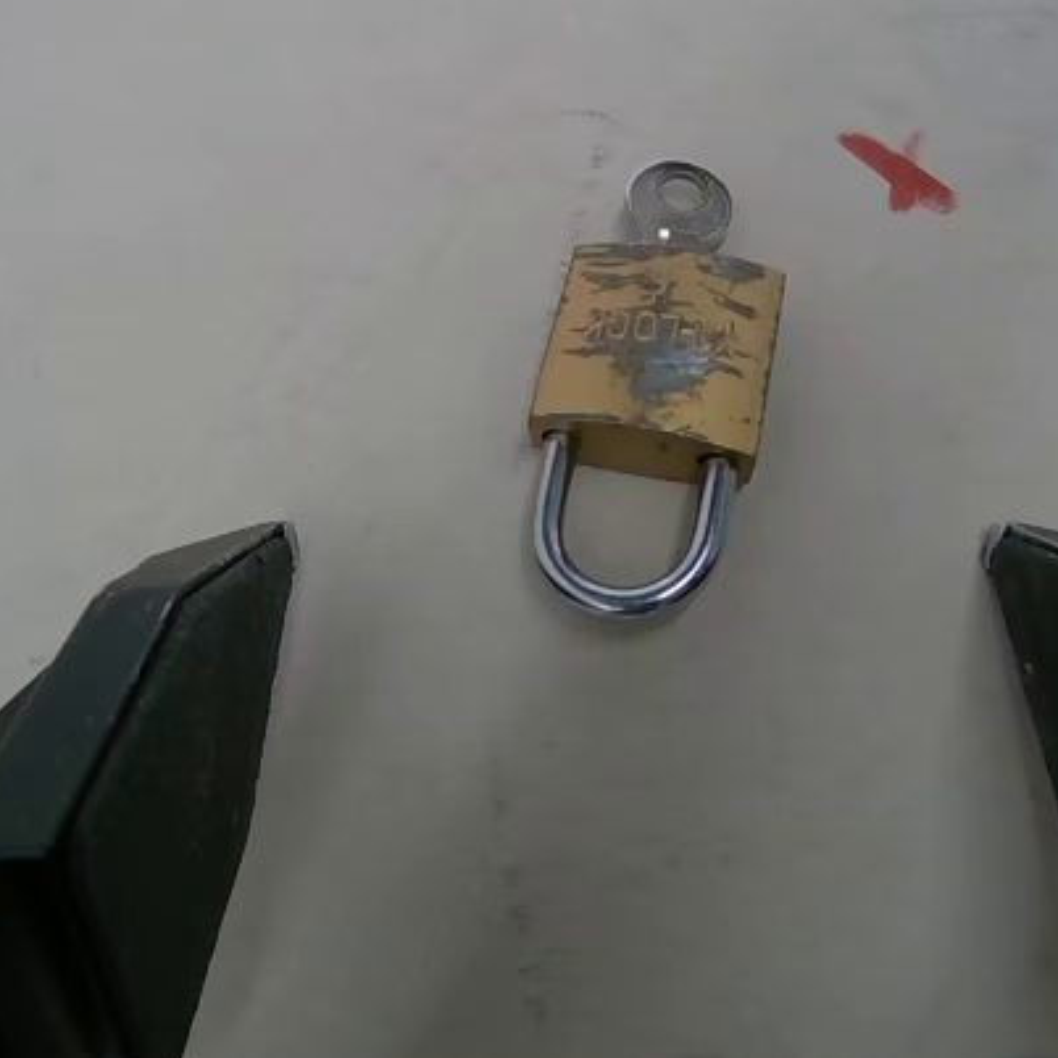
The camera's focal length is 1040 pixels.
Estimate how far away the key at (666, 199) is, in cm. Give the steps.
Physical size ≈ 1.2 cm
Edge pixels: (627, 193), (731, 210)
Apparent size = √((731 - 627)² + (210 - 193)²) = 105 px
Distance = focal length · physical size / apparent size = 1040 · 1.2 / 105 = 11.9 cm
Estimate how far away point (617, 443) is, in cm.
10.4
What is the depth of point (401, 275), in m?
0.119
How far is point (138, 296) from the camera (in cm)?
12.0
